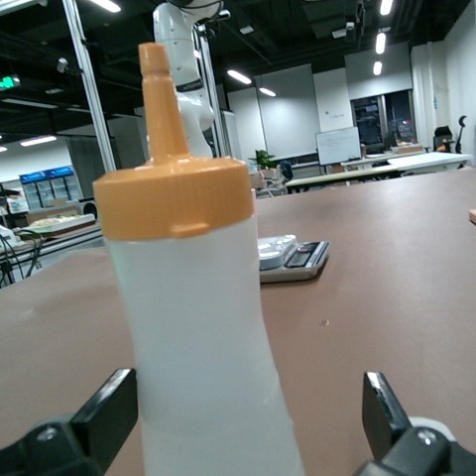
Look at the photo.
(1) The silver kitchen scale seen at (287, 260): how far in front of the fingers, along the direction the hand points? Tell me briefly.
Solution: Still 37.4cm.
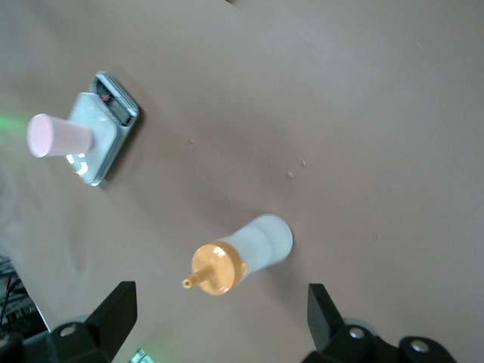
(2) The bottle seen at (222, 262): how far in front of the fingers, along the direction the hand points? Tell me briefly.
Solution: Still 12.7cm.
